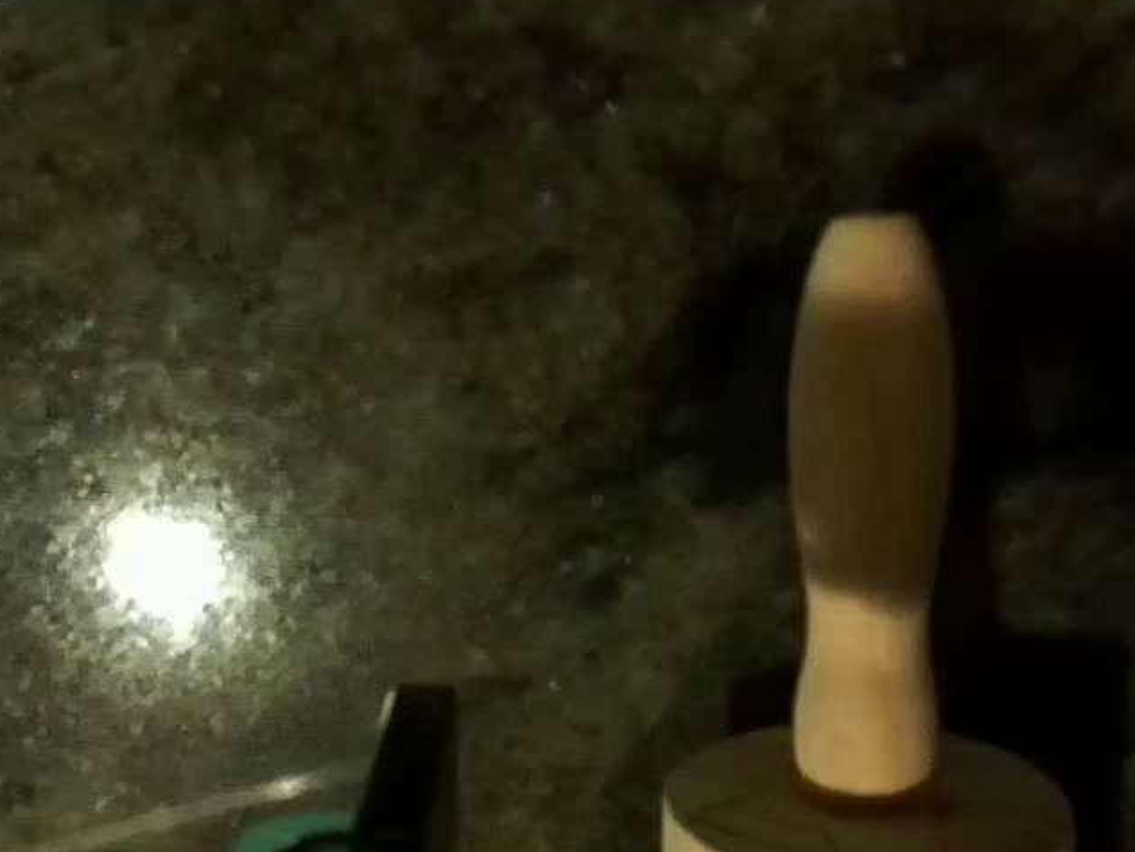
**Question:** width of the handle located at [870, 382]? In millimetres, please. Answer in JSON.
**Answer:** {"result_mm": 23}

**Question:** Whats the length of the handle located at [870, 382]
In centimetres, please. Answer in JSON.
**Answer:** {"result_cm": 8.7}

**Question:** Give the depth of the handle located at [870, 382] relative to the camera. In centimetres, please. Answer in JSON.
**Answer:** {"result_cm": 19.3}

